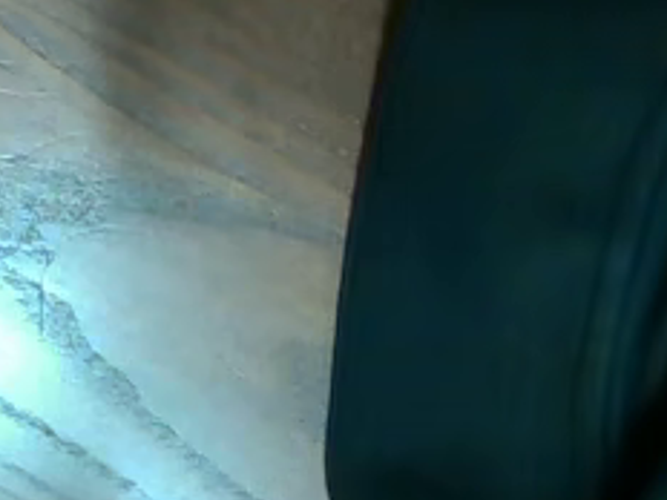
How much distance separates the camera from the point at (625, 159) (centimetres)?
About 23.7 centimetres.
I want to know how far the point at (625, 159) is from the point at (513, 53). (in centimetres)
About 3.6 centimetres.
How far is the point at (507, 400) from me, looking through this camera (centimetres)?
About 24.7 centimetres.
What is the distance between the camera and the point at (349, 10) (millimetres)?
About 222 millimetres.
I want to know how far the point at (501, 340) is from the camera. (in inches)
About 9.6 inches.
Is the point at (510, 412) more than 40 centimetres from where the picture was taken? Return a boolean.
False
